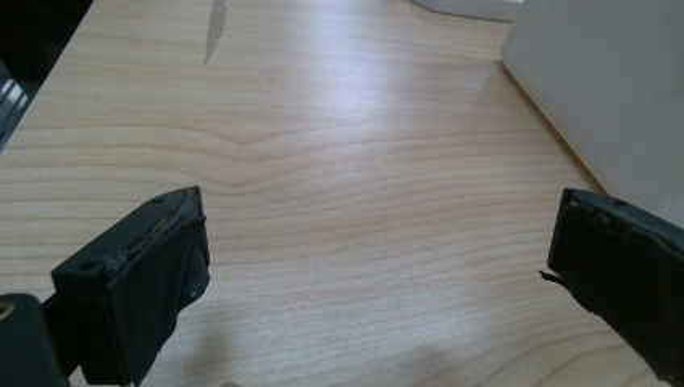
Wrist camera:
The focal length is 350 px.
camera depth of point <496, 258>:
13.8 cm
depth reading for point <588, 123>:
17.6 cm
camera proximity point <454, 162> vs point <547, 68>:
Point <454, 162>
